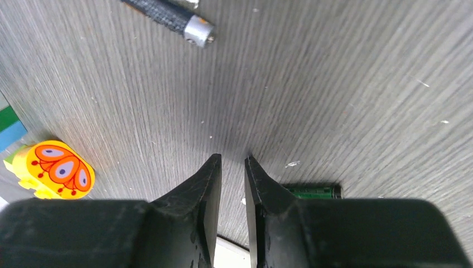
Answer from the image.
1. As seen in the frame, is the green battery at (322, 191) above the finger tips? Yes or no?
No.
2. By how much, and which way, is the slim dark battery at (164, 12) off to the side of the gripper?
2.5 cm left.
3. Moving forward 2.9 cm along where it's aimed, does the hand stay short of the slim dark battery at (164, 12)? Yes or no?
No.
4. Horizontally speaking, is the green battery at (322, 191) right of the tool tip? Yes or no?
Yes.
